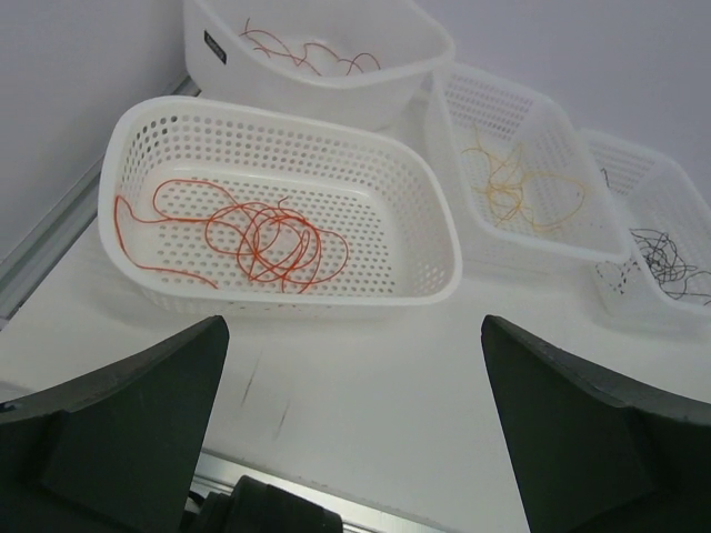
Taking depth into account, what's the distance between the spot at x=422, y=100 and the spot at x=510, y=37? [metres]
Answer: Approximately 0.185 metres.
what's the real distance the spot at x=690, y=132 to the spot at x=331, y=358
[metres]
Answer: Approximately 0.780 metres.
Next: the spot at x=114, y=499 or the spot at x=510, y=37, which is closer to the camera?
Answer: The spot at x=114, y=499.
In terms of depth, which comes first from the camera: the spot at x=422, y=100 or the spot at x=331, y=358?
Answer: The spot at x=331, y=358.
